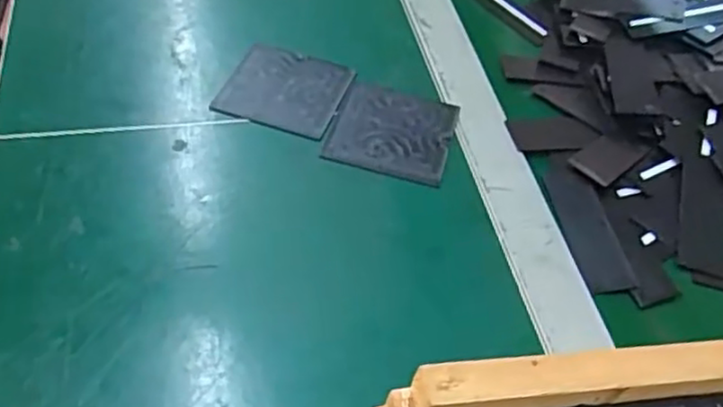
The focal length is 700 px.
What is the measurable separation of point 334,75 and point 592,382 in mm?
291

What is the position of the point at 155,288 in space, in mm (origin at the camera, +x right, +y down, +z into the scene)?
(-112, 46, 380)

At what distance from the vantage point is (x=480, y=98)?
1.637 feet

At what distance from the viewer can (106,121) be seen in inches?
18.03

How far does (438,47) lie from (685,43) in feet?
0.643

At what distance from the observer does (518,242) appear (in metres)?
0.423

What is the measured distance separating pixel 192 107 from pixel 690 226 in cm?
33.5

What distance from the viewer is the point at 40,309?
0.363 meters

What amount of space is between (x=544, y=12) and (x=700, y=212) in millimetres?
228

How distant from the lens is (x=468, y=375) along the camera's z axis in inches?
11.47

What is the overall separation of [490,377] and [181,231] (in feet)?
0.666

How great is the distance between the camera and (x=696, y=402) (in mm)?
315

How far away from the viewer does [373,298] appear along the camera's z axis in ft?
1.271

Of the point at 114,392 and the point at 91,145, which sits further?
the point at 91,145

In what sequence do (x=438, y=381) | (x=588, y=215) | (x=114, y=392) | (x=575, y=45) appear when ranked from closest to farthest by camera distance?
(x=438, y=381) < (x=114, y=392) < (x=588, y=215) < (x=575, y=45)

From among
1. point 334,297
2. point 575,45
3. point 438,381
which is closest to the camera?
point 438,381

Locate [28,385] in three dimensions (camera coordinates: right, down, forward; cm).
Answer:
(-16.1, 8.8, 33.9)

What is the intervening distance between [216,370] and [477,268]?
6.24 inches

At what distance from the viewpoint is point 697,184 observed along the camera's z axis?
47.1 cm

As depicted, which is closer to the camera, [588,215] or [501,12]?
[588,215]

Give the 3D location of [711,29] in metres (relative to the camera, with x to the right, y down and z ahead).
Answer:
(0.277, -0.138, 0.555)

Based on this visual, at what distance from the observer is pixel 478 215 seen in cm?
43.6
